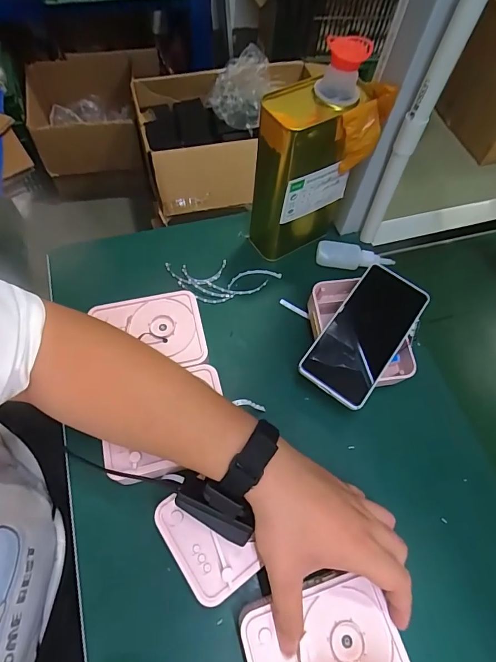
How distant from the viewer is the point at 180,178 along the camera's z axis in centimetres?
114.7

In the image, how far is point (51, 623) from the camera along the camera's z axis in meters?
0.425

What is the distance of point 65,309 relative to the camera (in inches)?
14.16

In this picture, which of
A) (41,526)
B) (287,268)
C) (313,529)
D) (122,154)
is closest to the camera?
(313,529)

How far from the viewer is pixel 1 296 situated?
312 millimetres

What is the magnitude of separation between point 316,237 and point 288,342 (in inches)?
6.99

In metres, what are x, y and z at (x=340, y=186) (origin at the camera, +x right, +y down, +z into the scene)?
(0.114, -0.178, 0.476)

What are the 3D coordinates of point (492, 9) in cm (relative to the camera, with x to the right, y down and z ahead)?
(77.9, -102.3, 122.8)

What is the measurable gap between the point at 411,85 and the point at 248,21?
1.874m

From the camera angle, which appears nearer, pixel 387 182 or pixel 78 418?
pixel 78 418

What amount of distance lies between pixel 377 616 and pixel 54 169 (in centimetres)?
151.3

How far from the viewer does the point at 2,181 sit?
94.3 cm

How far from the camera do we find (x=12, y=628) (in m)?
0.341

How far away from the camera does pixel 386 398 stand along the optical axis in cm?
47.0

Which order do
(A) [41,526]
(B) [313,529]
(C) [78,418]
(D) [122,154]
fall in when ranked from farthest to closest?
(D) [122,154], (A) [41,526], (C) [78,418], (B) [313,529]

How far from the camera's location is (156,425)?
318 mm

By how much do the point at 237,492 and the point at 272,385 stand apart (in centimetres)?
17.1

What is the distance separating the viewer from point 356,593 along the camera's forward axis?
1.088 ft

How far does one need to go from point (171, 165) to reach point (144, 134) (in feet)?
0.596

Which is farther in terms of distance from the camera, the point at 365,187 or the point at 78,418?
the point at 365,187

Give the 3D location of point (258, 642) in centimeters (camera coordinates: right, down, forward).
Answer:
(0.8, 25.5, 31.6)

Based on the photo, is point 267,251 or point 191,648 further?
point 267,251

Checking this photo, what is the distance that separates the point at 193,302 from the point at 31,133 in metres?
1.213
